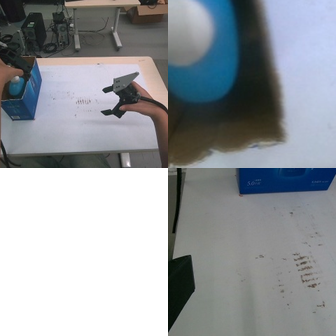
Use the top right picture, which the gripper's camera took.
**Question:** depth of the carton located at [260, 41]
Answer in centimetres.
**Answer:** 31.5 cm

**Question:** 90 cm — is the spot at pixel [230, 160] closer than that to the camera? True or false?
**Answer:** True

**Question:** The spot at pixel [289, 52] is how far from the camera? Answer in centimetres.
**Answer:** 32.0 cm

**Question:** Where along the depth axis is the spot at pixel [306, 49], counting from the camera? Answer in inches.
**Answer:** 12.6 in

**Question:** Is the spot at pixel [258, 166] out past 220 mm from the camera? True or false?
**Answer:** True

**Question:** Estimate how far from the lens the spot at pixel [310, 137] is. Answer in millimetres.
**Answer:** 353 mm

